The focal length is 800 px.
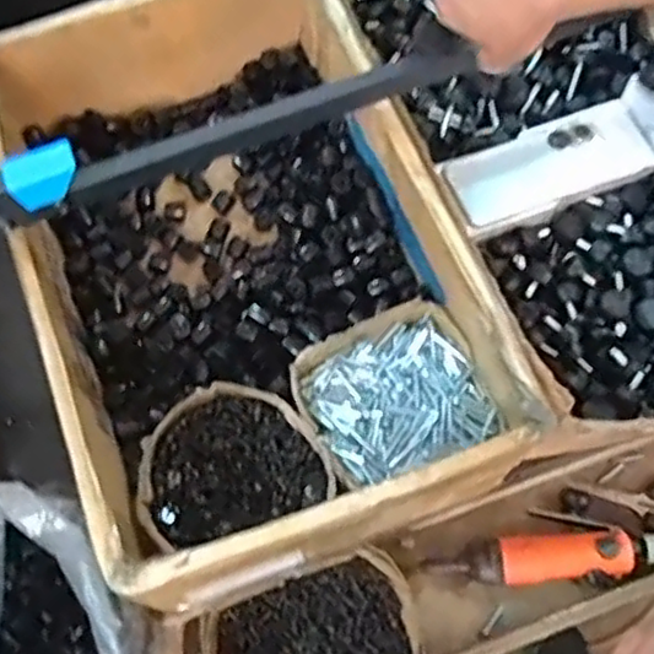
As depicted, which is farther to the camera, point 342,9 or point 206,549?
point 342,9

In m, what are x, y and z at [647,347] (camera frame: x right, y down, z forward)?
(0.291, 0.019, 0.751)

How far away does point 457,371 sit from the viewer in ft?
2.322

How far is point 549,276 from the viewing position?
75.9 cm

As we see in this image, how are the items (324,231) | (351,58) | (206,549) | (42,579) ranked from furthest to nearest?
(324,231)
(351,58)
(42,579)
(206,549)

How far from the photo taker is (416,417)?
0.691 m

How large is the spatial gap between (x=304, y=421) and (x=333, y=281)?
0.542 ft

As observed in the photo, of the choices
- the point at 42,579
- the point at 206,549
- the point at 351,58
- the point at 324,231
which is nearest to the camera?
the point at 206,549

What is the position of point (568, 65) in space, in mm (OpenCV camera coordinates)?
(251, -273, 854)

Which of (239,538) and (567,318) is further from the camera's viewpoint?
(567,318)

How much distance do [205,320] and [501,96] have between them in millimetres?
394

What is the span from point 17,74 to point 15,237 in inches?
8.85

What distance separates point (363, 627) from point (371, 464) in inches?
5.47

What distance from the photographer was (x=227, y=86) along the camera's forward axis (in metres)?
0.874

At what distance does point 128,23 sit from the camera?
762 mm

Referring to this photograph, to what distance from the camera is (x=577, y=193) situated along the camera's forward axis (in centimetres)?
80.3

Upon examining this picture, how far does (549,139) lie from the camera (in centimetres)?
79.4

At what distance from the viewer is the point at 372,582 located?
69.7 cm

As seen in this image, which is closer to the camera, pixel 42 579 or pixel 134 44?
pixel 42 579

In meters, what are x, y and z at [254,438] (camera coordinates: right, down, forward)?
(-0.063, 0.097, 0.693)

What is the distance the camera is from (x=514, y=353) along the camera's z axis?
0.614m

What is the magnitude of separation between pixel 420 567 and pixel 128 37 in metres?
0.579

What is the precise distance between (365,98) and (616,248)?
278mm
